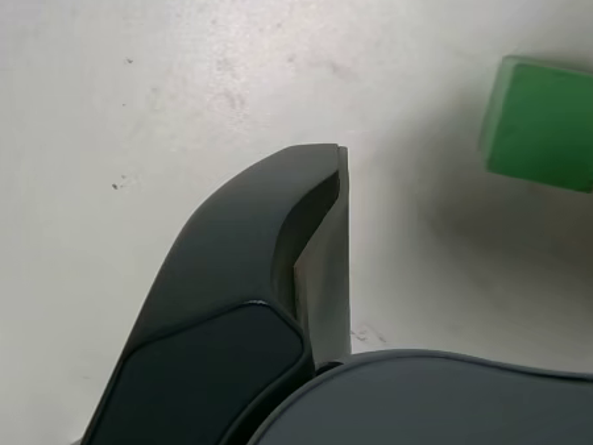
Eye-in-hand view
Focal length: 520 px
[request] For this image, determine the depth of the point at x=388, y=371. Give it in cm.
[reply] 6.2 centimetres
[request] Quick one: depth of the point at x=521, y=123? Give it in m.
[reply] 0.177 metres
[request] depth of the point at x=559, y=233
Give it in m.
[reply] 0.221 metres
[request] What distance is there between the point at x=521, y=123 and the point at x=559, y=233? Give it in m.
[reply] 0.070 metres
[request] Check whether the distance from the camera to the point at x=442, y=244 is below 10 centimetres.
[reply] No
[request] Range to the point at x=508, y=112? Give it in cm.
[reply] 17.7 centimetres
